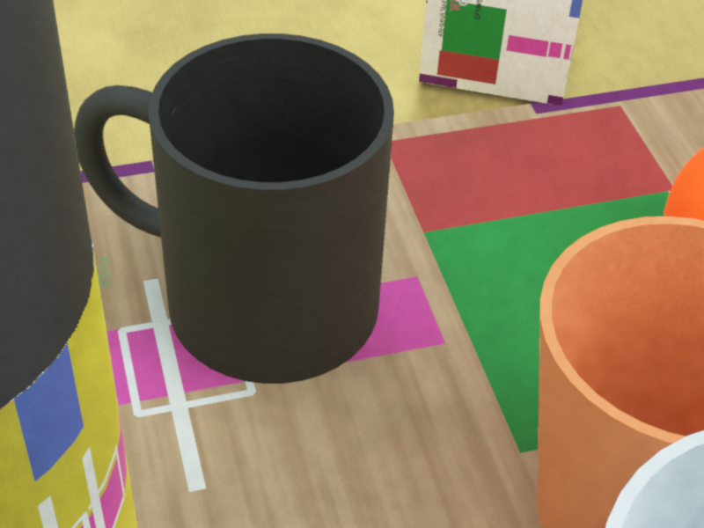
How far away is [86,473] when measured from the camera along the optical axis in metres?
0.262

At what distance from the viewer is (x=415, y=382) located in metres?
0.429

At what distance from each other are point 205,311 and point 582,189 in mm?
171

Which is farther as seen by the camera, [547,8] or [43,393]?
[547,8]

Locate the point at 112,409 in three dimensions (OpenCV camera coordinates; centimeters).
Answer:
(-5.2, 3.2, 27.4)

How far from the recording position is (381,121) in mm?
399

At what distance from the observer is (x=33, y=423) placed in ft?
0.770

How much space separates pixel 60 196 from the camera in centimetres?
21.7

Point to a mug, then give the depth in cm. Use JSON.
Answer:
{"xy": [253, 242], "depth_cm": 37.8}

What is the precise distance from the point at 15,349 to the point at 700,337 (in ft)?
0.746

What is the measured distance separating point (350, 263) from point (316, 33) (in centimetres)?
19.6

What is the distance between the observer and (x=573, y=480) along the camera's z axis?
0.346m

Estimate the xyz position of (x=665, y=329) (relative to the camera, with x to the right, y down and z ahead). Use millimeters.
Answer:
(94, 20, 381)

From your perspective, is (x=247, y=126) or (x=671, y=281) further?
(x=247, y=126)

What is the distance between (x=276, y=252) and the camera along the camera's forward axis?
0.381 meters

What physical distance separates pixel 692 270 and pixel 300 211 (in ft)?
0.377

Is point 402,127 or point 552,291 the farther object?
point 402,127

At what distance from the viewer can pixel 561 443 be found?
0.341 metres
